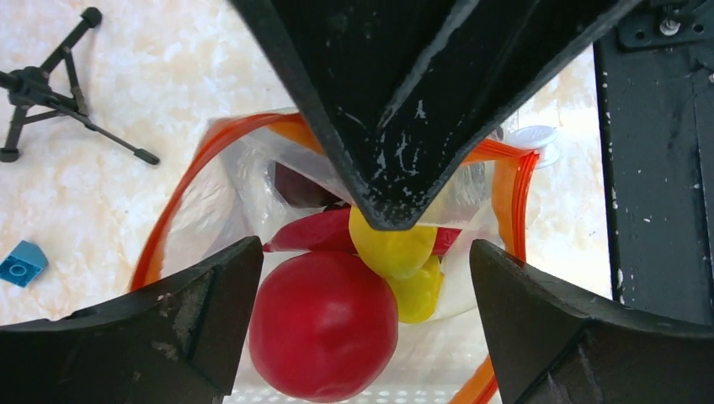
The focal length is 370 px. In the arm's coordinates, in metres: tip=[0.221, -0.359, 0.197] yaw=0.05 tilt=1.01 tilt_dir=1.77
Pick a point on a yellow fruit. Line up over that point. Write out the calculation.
Yellow fruit: pixel (395, 252)
Going straight down, the gripper lands at: (408, 248)
Error right in the picture ≈ 0.010 m, after correcting for the viewing angle (in raw pixels, the point is left of the landing spot)
Error up in the picture ≈ -0.001 m
Picture right, in the arm's axes = (cos(yaw), sin(yaw)) = (cos(0.05), sin(0.05)) = (0.999, 0.050)
Picture up, in the arm's axes = (-sin(yaw), cos(yaw)) = (-0.050, 0.999)
Move = error right * picture right + error up * picture up = 0.010 * (0.999, 0.050) + (-0.001) * (-0.050, 0.999) = (0.010, 0.000) m
Target = tip + move = (0.221, -0.359) + (0.010, 0.000) = (0.231, -0.359) m
Distance to move = sqrt(0.010^2 + 0.000^2) = 0.010 m
Already lined up (within 0.02 m)? 0.010 < 0.02, so yes
